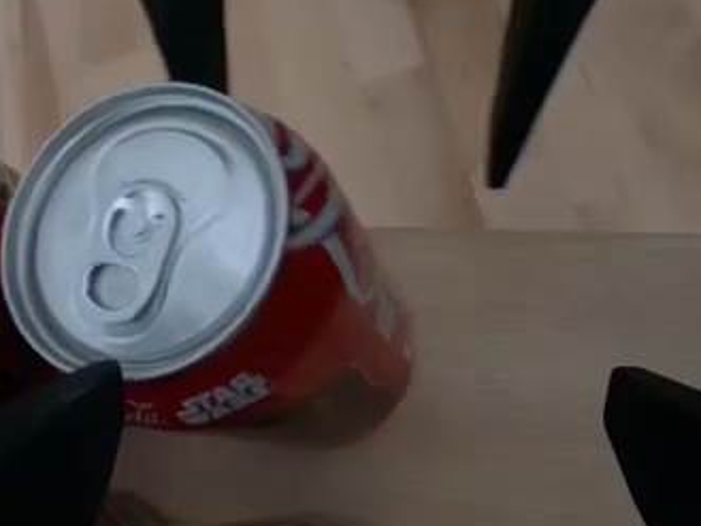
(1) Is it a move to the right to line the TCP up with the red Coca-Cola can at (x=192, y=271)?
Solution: No.
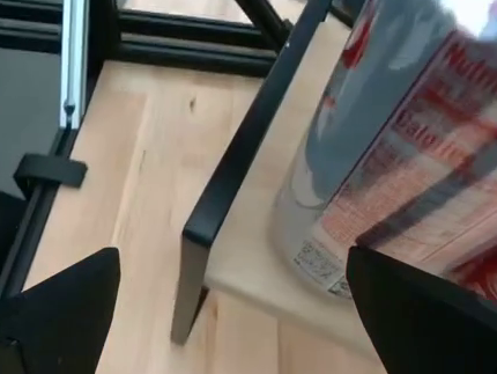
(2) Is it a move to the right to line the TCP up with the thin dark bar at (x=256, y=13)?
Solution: Yes.
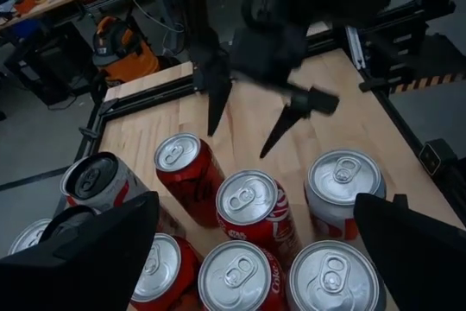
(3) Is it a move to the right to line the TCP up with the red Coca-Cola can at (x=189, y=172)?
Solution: No.
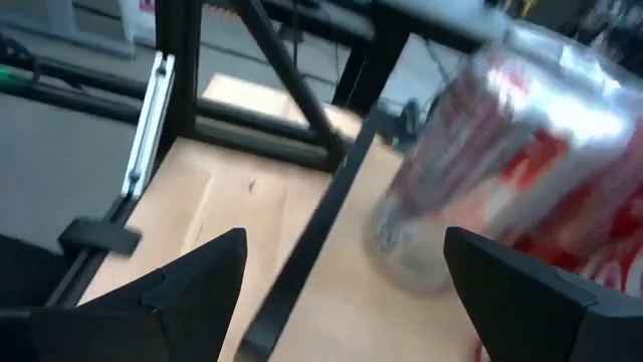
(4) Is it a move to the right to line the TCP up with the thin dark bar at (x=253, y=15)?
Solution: No.
